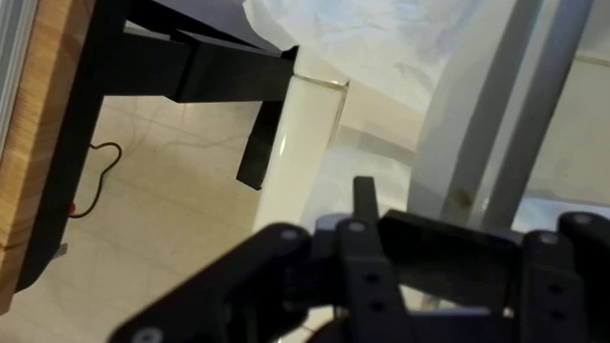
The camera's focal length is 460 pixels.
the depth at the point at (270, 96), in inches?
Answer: It's about 40.2 in away.
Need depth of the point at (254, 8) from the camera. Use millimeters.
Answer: The camera is 272 mm from the point at (254, 8).
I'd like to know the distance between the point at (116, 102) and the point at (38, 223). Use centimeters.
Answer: Roughly 104.3 cm in a straight line.
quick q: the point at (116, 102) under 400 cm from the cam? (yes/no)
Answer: yes
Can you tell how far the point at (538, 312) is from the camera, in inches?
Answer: Roughly 3.5 in.
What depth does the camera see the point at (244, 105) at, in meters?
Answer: The depth is 1.328 m.
